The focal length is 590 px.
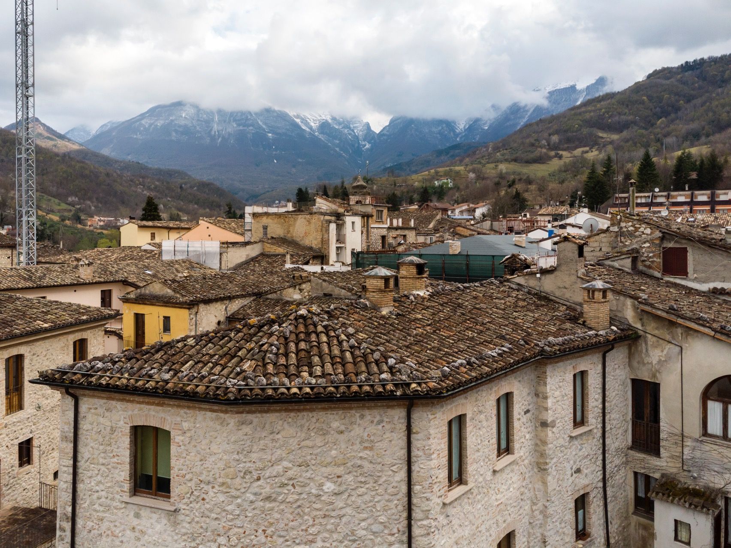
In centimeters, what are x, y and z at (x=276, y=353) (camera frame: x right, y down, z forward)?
(-152, 137, 1012)

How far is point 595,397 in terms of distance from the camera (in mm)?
14477

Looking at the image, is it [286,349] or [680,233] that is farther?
[680,233]

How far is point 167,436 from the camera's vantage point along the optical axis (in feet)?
33.3

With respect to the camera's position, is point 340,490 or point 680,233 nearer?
point 340,490

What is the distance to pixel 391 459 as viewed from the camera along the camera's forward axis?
9750 mm

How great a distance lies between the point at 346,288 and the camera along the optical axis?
20.5m

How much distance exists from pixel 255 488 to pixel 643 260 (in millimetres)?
14946

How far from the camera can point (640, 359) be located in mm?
15297

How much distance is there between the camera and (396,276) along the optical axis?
1527cm

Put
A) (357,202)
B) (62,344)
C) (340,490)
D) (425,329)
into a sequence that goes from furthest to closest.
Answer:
(357,202)
(62,344)
(425,329)
(340,490)

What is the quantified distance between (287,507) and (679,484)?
10.1 metres

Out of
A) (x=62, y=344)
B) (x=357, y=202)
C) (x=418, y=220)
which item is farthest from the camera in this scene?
(x=418, y=220)

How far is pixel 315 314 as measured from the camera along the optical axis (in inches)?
463

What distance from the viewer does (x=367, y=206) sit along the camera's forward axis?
189 ft

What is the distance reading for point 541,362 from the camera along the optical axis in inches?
507

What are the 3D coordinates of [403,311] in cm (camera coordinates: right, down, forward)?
(87, 86, 1351)

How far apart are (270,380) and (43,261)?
40.0m

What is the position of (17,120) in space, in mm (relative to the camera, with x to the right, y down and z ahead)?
(-21380, -9419, 36250)

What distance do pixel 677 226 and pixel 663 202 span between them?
61.2 metres

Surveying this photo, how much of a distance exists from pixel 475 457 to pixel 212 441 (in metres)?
4.81

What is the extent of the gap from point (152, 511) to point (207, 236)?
150 ft

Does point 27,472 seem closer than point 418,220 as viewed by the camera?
Yes
